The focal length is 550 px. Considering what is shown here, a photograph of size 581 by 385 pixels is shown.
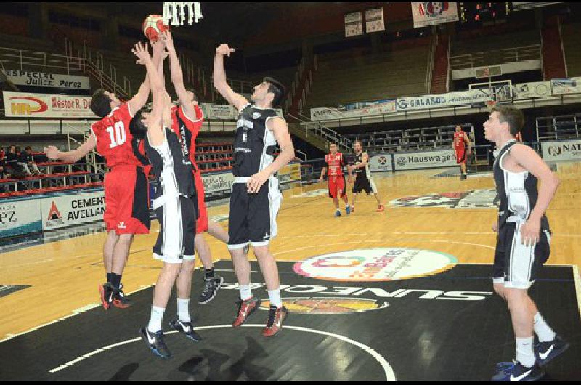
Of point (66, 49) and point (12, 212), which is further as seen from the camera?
point (66, 49)

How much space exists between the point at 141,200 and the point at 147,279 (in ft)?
6.72

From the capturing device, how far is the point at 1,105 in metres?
18.1

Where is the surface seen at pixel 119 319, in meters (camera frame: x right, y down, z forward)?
(-1.67, 1.24, 5.34)

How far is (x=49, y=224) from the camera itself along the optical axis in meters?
13.0

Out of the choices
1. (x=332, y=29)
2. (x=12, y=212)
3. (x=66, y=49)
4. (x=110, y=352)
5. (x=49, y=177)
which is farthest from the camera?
(x=332, y=29)

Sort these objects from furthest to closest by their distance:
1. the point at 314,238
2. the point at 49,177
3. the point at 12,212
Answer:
the point at 49,177 > the point at 12,212 > the point at 314,238

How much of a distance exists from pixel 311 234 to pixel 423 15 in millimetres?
23567

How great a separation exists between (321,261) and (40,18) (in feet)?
79.8

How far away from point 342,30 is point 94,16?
1600 cm

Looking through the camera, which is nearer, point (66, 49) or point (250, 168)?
point (250, 168)

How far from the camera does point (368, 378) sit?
3.61m

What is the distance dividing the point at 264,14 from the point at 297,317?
102 ft

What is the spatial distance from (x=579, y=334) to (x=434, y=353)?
1.18 metres

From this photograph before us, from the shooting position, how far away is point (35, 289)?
7129 mm

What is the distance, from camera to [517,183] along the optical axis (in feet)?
11.6

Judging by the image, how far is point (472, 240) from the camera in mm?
8812

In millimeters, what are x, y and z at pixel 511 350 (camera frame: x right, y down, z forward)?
(1598, 1141, 3949)

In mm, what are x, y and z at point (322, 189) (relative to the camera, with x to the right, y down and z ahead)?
(1233, -125, 20859)

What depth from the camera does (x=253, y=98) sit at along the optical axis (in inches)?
188

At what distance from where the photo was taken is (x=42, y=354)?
444cm

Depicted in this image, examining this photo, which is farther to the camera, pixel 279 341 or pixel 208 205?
pixel 208 205

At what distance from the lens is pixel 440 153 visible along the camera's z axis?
27.5m
